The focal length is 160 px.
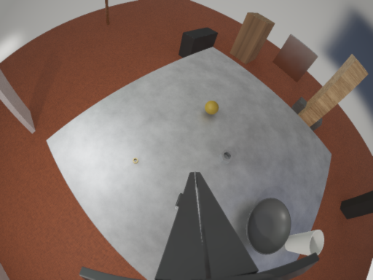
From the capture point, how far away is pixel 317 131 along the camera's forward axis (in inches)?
80.36

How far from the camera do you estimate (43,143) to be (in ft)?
3.865

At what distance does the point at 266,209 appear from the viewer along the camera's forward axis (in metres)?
0.374

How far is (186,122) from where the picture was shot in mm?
462

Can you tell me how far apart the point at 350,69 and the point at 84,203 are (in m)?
2.275

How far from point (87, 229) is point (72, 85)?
1609 mm

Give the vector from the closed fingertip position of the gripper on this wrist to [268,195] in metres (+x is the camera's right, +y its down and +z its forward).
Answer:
(0.229, 0.128, 0.251)

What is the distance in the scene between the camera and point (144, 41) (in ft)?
7.127

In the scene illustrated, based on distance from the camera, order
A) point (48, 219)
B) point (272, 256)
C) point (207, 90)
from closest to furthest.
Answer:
point (272, 256) → point (207, 90) → point (48, 219)

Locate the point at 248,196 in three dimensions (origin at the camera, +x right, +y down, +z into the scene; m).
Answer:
(0.167, 0.151, 0.392)

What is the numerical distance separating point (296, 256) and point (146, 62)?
2293 mm

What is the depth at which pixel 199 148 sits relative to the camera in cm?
43.0

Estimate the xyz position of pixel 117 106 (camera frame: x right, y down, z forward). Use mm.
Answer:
(-205, -99, 443)

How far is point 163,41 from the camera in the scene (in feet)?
7.359

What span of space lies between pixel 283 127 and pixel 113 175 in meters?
0.594

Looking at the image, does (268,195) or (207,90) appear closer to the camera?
(268,195)

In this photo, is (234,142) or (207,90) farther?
(207,90)

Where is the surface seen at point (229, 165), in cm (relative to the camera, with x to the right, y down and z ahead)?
(11.8, 7.0, 42.4)

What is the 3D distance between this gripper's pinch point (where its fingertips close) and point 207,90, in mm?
444

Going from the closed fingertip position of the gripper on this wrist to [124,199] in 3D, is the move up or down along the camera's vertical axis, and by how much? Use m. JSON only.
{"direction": "down", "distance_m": 0.104}

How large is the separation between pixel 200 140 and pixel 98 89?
1.654m

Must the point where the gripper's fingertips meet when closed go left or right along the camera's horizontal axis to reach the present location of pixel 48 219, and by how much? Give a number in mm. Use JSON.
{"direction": "left", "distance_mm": 1186}

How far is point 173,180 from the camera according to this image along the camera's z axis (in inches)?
14.87

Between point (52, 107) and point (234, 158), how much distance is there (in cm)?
195.3

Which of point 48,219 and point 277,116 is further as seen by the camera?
point 48,219

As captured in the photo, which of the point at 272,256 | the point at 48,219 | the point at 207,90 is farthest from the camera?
the point at 48,219

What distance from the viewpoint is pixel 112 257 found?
2.993 feet
